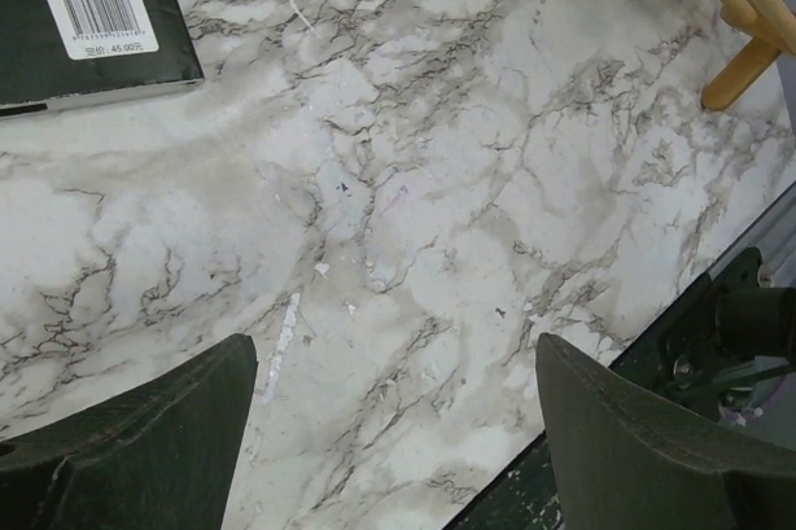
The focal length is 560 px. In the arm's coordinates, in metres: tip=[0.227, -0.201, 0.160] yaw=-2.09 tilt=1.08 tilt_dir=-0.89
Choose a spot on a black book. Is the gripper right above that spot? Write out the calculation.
Black book: pixel (9, 35)
Going straight down, the gripper lands at: (227, 337)
Offset right in the image ≈ -0.091 m
Offset up in the image ≈ 0.114 m
Image right, in the arm's axes = (cos(yaw), sin(yaw)) = (cos(-2.09), sin(-2.09)) = (-0.496, -0.868)
Image up, in the arm's axes = (-sin(yaw), cos(yaw)) = (0.868, -0.496)
Move = offset right × image right + offset up × image up = -0.091 × (-0.496, -0.868) + 0.114 × (0.868, -0.496) = (0.144, 0.022) m
Goal = tip + move = (0.227, -0.201) + (0.144, 0.022) = (0.371, -0.179) m
Distance to move = √(0.144² + 0.022²) = 0.146 m
Lined up (within 0.02 m)? 0.146 ≥ 0.02, so no
